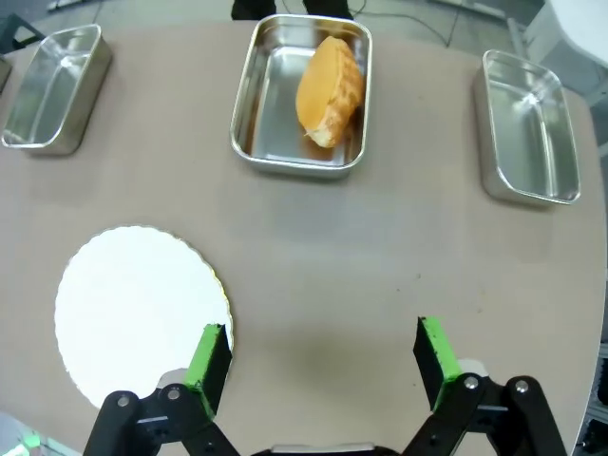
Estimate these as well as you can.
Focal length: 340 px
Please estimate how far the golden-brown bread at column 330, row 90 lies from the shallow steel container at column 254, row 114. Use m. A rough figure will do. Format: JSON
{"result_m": 0.10}
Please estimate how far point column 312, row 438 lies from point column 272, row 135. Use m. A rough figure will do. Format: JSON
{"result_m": 0.33}
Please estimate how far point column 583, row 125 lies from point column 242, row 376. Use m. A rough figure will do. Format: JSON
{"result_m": 0.57}
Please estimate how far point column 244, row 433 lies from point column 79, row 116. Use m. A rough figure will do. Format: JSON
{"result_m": 0.42}
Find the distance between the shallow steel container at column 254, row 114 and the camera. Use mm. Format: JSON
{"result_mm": 358}
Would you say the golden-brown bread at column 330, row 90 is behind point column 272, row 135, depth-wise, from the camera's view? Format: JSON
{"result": false}
